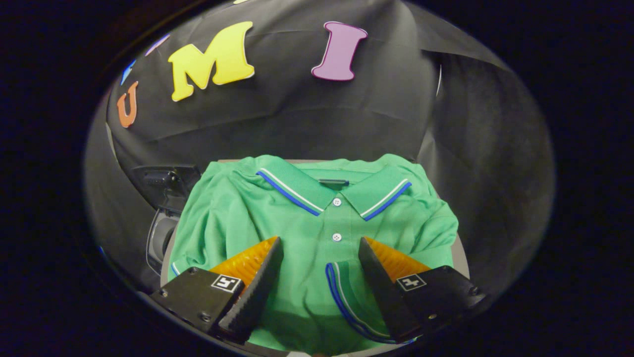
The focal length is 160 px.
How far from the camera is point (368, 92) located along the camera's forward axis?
442mm

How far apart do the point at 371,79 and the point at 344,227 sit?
0.518 meters

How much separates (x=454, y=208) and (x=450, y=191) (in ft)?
0.251

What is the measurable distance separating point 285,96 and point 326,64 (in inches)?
7.32

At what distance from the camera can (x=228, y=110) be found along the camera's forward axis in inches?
17.43

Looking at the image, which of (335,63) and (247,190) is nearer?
(247,190)

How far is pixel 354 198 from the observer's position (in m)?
0.166

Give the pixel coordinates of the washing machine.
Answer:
[161, 233]

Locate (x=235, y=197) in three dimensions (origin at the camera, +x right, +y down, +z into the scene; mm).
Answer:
(-101, 22, 166)

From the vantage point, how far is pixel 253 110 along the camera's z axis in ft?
1.536

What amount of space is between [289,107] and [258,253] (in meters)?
0.520

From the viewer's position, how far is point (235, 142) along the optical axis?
55.7 cm

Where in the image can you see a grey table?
(461,255)

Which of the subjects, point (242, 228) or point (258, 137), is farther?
point (258, 137)

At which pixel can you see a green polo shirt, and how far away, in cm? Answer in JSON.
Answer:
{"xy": [258, 218], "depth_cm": 15.9}

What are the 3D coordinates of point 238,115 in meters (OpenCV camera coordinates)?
(-0.295, -0.265, 0.470)

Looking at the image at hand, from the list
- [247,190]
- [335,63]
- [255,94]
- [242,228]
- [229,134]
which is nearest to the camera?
[242,228]

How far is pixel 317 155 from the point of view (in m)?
0.652

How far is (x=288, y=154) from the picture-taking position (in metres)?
0.642

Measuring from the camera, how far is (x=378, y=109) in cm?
48.4
